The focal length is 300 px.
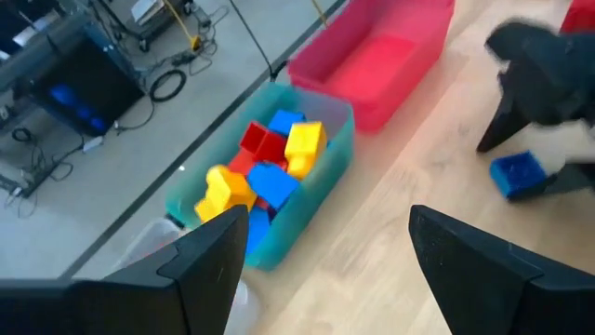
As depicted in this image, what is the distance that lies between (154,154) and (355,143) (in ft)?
5.444

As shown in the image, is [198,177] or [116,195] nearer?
[198,177]

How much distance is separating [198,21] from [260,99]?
97.92 inches

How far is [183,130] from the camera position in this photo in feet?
5.828

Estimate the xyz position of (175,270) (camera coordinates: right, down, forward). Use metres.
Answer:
(-0.026, 0.021, 0.062)

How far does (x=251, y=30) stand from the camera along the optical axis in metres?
2.155

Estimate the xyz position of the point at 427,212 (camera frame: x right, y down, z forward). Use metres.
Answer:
(0.040, 0.013, 0.095)

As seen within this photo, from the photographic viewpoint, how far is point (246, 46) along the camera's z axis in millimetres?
2062

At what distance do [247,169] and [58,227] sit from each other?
1884 millimetres

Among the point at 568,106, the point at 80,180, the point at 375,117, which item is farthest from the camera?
the point at 80,180

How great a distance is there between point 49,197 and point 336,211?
2.193 metres

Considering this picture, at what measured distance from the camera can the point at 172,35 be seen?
2.463 meters

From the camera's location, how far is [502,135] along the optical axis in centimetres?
27.4

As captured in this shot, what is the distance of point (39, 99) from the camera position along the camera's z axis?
1.740m

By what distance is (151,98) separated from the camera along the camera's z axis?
2068mm

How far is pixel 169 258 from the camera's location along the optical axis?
0.222 feet

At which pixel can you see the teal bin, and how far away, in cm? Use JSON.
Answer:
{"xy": [323, 161], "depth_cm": 27.8}

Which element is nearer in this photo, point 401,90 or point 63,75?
point 401,90
